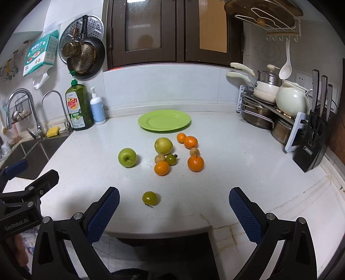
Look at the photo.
Q1. which is deeper the shiny green apple at (127, 157) or the round green plastic-looking plate at (164, 119)
(a) the shiny green apple
(b) the round green plastic-looking plate
A1. b

Q2. What's the shiny green apple at (127, 157)'s width?
(a) 1.4 cm
(b) 0.7 cm
(c) 2.7 cm
(d) 5.1 cm
A2. d

